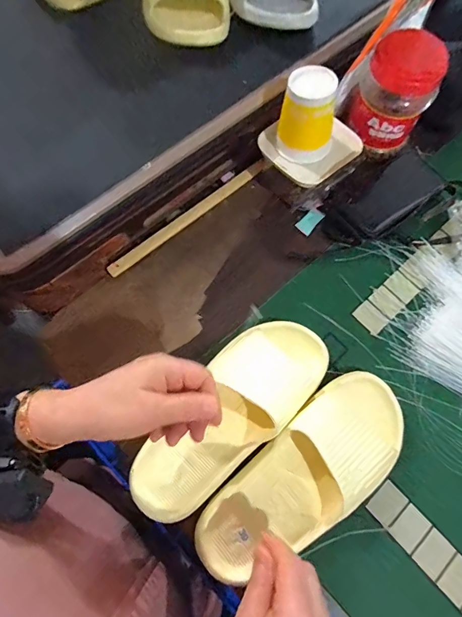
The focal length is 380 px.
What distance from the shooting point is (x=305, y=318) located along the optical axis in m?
0.469

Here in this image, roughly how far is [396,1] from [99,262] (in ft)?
1.327

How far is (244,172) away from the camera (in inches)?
21.14

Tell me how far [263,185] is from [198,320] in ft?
0.703

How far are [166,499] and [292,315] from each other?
0.244m

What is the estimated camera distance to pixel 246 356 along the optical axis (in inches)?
16.15

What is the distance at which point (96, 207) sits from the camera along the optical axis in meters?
0.395

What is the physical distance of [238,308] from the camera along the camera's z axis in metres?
0.469

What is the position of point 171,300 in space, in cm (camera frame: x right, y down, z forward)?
(-7.3, -1.0, 47.0)

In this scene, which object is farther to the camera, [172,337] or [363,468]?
[172,337]

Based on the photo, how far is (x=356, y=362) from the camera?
0.456 meters

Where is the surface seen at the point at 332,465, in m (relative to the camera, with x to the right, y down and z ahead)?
(0.096, 0.149, 0.364)

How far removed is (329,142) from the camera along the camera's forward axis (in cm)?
47.9

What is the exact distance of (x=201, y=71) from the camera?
452 millimetres

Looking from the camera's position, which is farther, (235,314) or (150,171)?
(235,314)

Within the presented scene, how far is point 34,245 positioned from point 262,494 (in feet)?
1.092

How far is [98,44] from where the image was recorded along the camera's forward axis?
44.7 cm

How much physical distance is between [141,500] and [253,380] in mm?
158

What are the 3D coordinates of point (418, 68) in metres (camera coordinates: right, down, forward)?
(0.222, -0.282, 0.451)

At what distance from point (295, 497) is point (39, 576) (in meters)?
0.232

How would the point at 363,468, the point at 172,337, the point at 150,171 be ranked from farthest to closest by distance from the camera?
the point at 172,337 > the point at 150,171 > the point at 363,468

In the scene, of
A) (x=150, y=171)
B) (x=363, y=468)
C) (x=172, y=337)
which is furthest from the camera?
(x=172, y=337)

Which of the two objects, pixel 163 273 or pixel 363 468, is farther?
pixel 163 273
